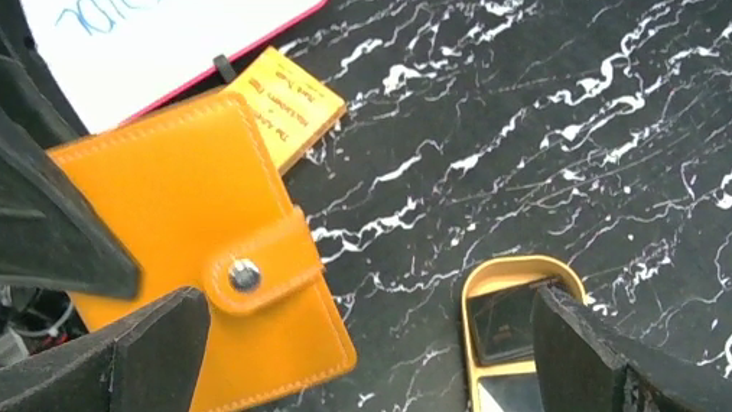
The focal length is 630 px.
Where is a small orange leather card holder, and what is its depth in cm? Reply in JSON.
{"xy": [178, 181], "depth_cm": 19.0}
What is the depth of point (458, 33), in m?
0.68
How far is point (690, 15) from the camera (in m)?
0.67
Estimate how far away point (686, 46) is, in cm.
65.7
